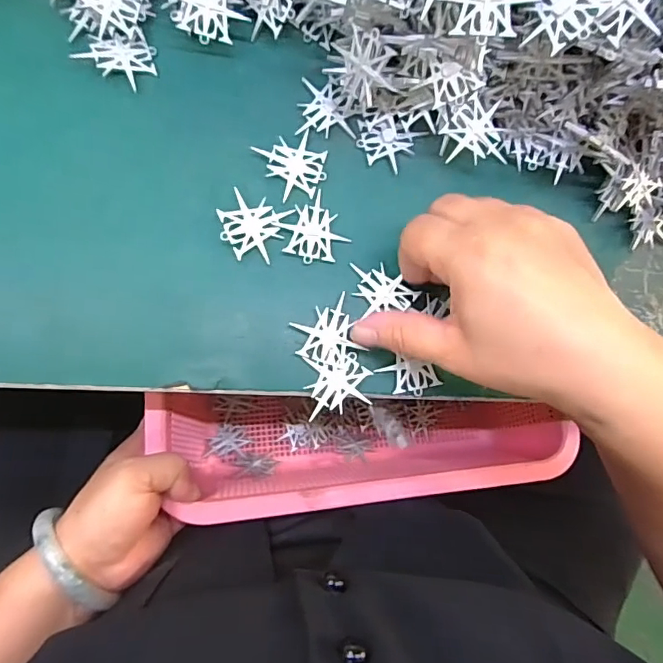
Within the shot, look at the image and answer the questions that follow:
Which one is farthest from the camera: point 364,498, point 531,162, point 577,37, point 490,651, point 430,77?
point 364,498

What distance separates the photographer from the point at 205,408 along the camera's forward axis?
0.39m

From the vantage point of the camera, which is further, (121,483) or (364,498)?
(364,498)

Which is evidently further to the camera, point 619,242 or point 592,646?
point 619,242

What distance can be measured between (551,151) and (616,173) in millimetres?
41

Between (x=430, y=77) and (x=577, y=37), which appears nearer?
(x=577, y=37)

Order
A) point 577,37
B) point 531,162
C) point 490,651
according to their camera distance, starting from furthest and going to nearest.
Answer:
point 531,162
point 577,37
point 490,651

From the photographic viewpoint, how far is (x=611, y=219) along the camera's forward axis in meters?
0.29

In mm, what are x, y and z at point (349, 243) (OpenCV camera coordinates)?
(10, -49, 274)

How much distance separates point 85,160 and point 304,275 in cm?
13.0

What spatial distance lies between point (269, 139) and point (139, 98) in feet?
0.24

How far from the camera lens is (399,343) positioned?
0.24m

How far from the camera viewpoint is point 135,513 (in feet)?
0.92

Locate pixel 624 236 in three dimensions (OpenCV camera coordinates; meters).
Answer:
(0.175, -0.057, 0.294)

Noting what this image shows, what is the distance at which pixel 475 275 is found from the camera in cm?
20.2

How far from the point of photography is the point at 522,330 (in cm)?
19.6

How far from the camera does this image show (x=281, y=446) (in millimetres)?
399

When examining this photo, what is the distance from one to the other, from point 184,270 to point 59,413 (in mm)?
268

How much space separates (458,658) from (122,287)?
0.22 metres

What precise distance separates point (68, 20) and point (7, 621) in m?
0.31

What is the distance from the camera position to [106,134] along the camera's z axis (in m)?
0.27

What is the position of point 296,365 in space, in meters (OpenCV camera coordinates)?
(-0.018, 0.018, 0.261)

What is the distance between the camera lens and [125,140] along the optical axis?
0.27 metres
